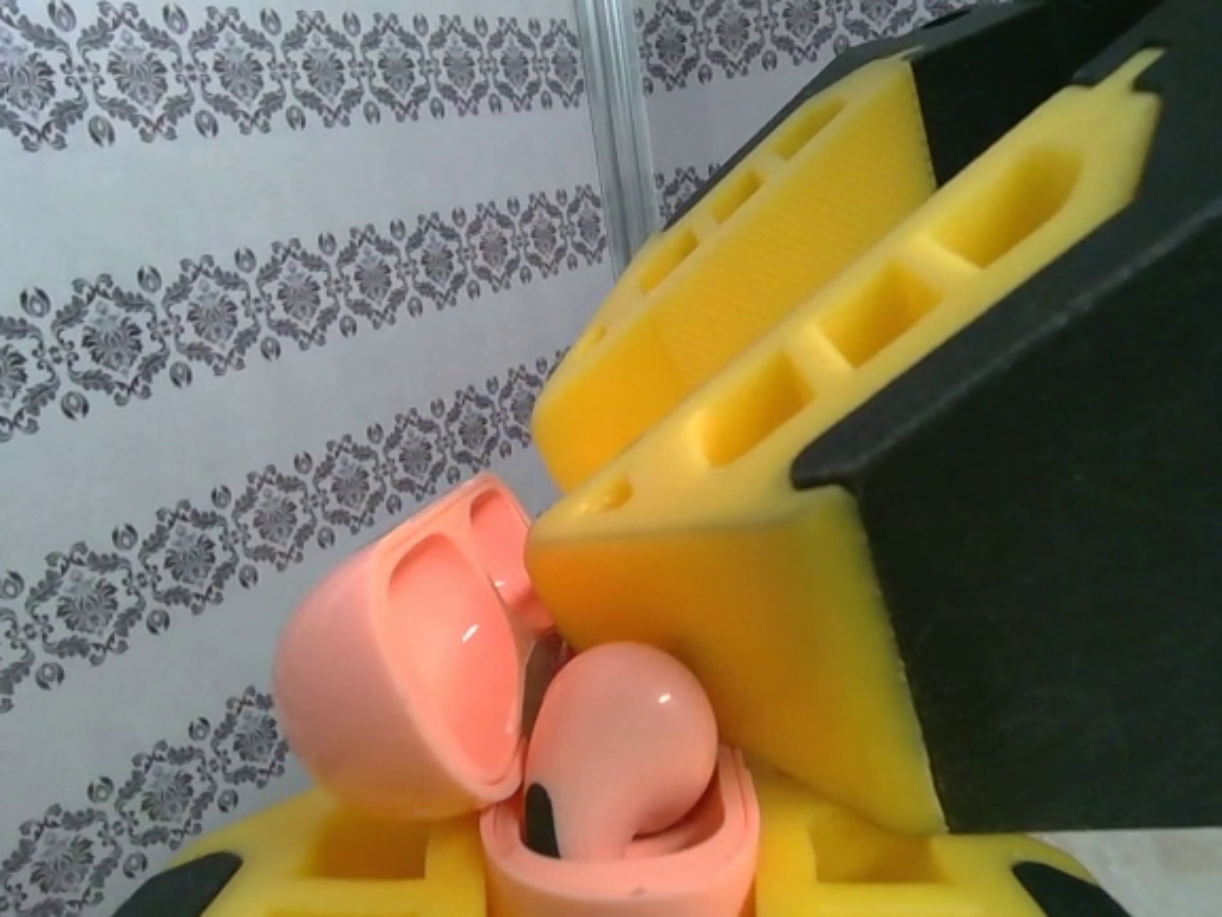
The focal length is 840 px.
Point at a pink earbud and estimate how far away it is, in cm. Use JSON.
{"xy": [620, 767], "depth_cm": 6.1}
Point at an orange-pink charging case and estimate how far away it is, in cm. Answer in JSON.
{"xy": [404, 659], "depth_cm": 5.5}
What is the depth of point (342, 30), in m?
0.546
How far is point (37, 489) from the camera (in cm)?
43.5
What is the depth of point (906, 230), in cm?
6.4
